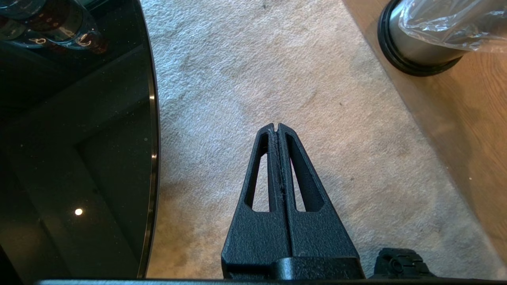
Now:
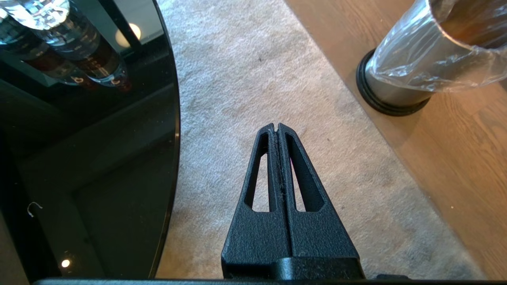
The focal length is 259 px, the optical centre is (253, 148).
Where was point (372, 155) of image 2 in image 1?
[389, 121]
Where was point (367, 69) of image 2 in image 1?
[393, 17]
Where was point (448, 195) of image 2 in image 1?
[467, 165]
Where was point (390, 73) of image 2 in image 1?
[425, 27]
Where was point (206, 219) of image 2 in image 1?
[206, 191]
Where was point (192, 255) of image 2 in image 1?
[193, 226]
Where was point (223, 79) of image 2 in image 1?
[220, 31]
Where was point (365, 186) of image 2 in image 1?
[378, 156]
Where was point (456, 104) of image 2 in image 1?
[494, 61]
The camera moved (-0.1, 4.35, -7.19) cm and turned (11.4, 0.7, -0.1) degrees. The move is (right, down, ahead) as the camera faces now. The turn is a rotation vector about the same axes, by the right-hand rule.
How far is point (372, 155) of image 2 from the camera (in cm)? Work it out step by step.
In image 1: (389, 121)
Lens distortion: small
Without the rotation = (389, 121) rotated by (-11.4, -0.7, 0.1) degrees = (385, 173)
Shift in y = 173 - 155 = 18 px
Pixels from centre = 173 - 148 = 25 px
Depth = (focal length * move down - pixels from centre * move ahead) / shift = (259 * 4.35 - 25 * (-7.19)) / 18 = (1126.65 - (-179.75)) / 18 = 1306.4 / 18 = 72.6 cm
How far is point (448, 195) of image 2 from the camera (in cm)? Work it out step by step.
In image 1: (467, 165)
Lens distortion: small
Without the rotation = (467, 165) rotated by (-11.4, -0.7, 0.1) degrees = (469, 218)
Shift in y = 218 - 195 = 23 px
Pixels from centre = 218 - 148 = 70 px
Depth = (focal length * move down - pixels from centre * move ahead) / shift = (259 * 4.35 - 70 * (-7.19)) / 23 = (1126.65 - (-503.3)) / 23 = 1629.95 / 23 = 70.9 cm
